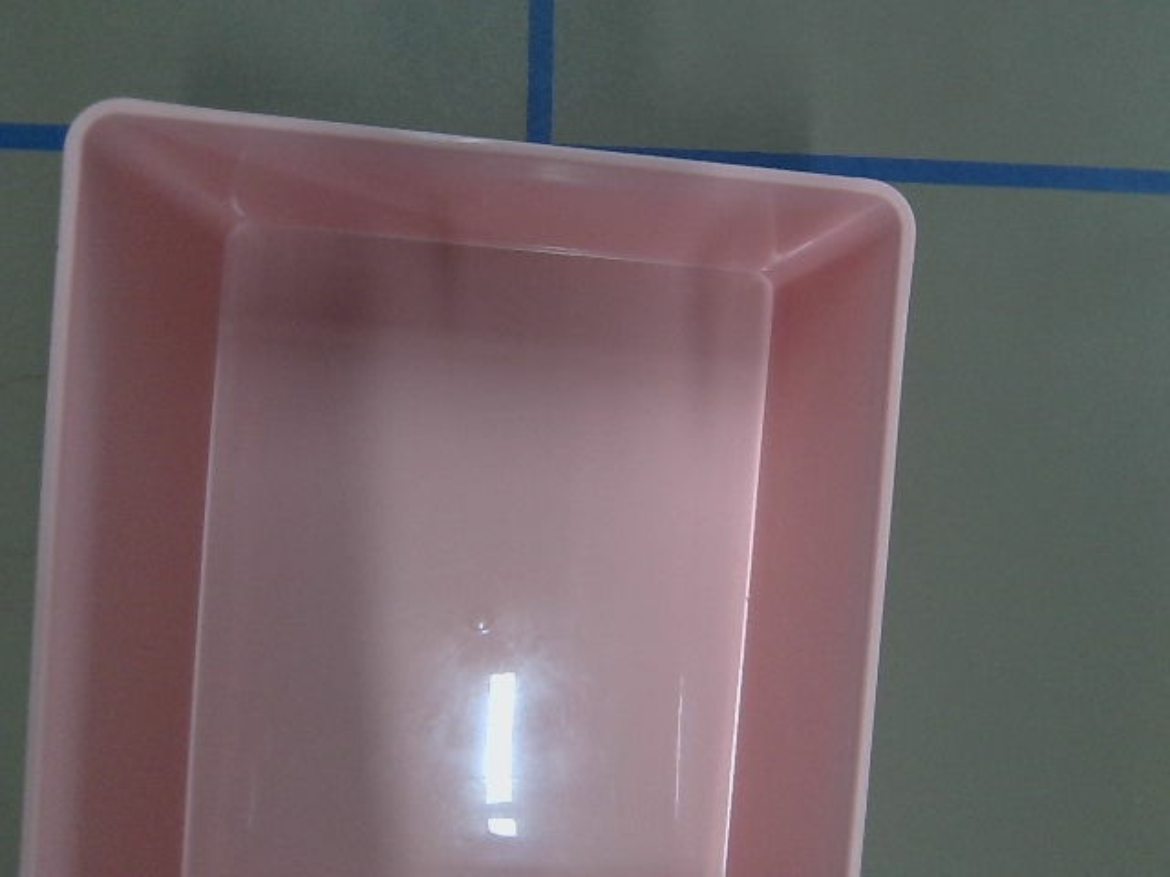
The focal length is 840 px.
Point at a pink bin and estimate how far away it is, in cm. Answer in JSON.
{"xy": [468, 457], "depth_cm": 34.5}
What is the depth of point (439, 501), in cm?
34.5
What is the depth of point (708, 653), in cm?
35.7
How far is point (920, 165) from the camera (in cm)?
36.1
